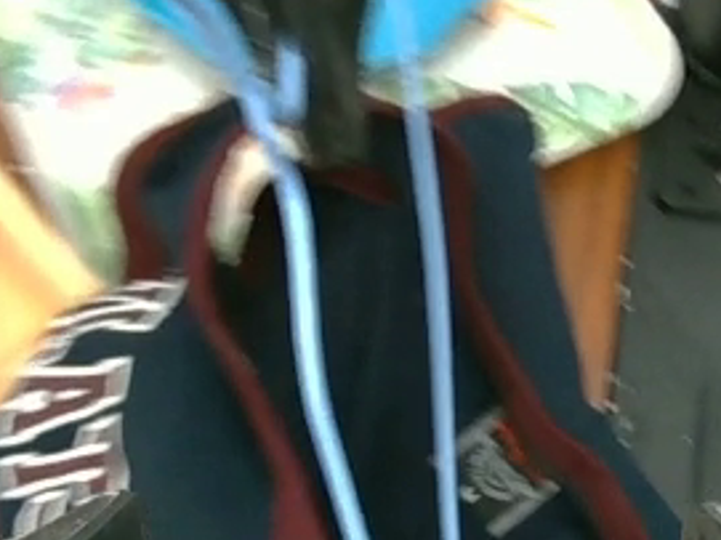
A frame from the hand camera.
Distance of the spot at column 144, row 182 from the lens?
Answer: 0.393m.
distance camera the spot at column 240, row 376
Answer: 0.336m.
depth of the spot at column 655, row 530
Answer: 0.387m.
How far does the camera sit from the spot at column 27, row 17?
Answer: 0.540m.
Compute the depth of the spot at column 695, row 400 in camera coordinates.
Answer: 0.443m.
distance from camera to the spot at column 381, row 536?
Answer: 0.375m.
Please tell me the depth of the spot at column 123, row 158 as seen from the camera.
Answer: 0.401m.
